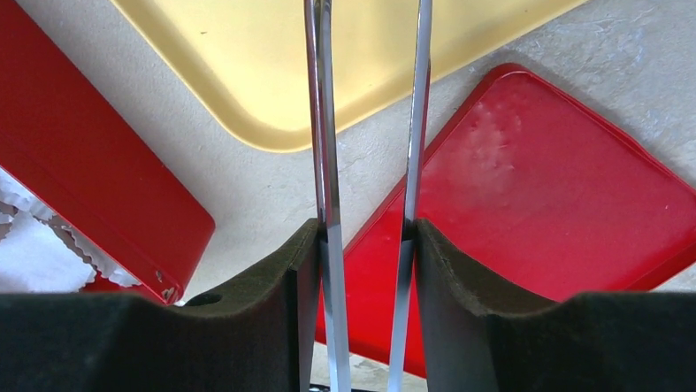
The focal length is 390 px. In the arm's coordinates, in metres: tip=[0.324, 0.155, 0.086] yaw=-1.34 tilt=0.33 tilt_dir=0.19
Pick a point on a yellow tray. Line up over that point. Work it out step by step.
Yellow tray: pixel (217, 15)
Spot straight below the gripper: (367, 141)
Offset right in the picture: about -0.066 m
Offset up in the picture: about 0.067 m
Picture right, in the arm's axes = (cos(yaw), sin(yaw)) = (cos(-1.34), sin(-1.34)) = (0.229, -0.973)
Picture up, in the arm's axes = (-sin(yaw), cos(yaw)) = (0.973, 0.229)
Move = offset right * picture right + offset up * picture up = -0.066 * (0.229, -0.973) + 0.067 * (0.973, 0.229) = (0.050, 0.080) m
Target = tip + move = (0.324, 0.155) + (0.050, 0.080) = (0.374, 0.235) m
Distance to move = sqrt(0.050^2 + 0.080^2) = 0.094 m
Lined up before moving (within 0.02 m)? 0.094 >= 0.02, so no
